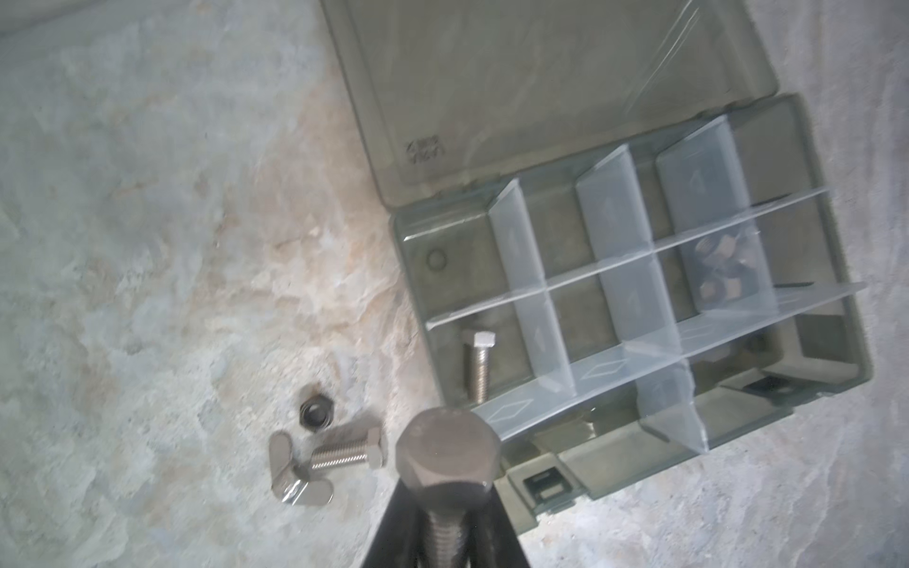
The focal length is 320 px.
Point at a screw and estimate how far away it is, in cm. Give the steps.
Location: (477, 340)
Edges: (473, 401), (479, 331)
Apparent span = √((479 − 473)² + (401 − 331)²) = 70 px
Real span ≈ 5.1 cm
Distance from the camera = focal length × real span ÷ apparent span = 320 × 5.1 ÷ 70 = 23.3 cm
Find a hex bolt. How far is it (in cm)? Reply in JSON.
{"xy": [355, 452], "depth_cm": 21.5}
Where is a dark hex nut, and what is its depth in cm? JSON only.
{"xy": [317, 411], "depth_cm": 22.4}
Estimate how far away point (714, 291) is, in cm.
24.2
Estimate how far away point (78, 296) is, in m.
0.209
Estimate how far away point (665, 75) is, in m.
0.262
